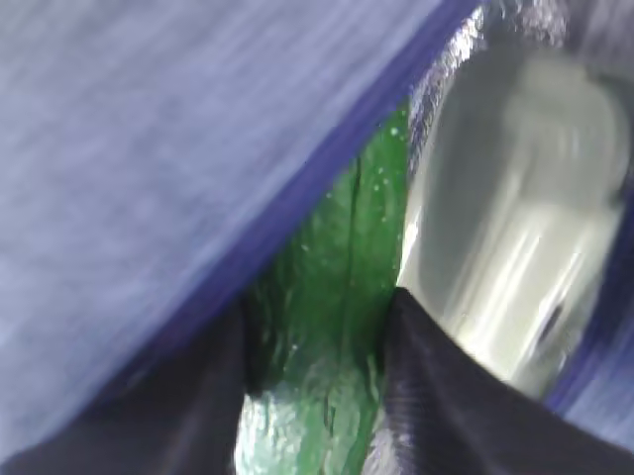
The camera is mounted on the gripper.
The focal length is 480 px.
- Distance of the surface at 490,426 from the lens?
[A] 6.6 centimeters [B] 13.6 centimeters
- A
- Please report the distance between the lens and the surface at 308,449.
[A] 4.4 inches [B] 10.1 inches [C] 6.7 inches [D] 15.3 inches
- A
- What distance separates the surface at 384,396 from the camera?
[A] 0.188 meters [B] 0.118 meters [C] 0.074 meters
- B
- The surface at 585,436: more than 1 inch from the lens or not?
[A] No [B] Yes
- B
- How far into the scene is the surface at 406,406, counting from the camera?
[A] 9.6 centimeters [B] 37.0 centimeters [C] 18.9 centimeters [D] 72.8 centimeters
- A
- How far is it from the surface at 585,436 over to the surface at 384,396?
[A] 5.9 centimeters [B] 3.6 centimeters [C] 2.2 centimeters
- A
